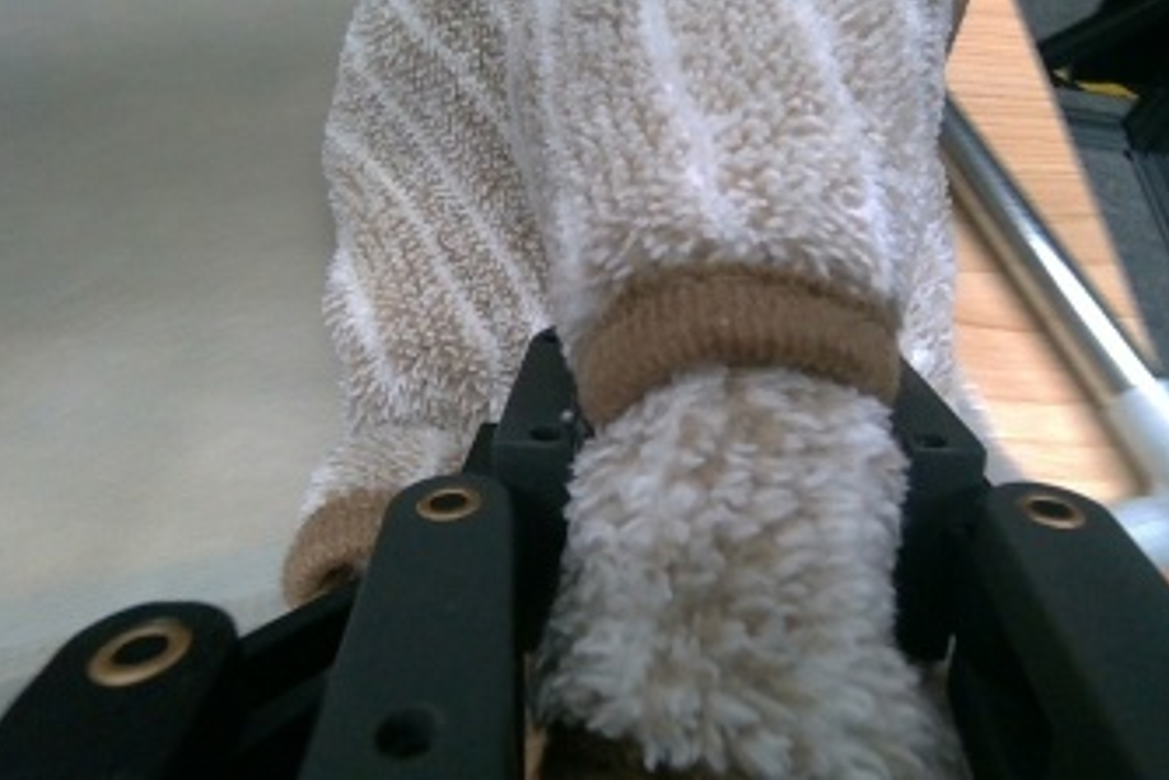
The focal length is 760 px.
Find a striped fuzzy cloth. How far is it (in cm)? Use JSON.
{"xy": [631, 141], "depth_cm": 8.4}
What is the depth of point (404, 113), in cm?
11.6
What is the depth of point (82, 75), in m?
0.166
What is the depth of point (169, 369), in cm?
12.5
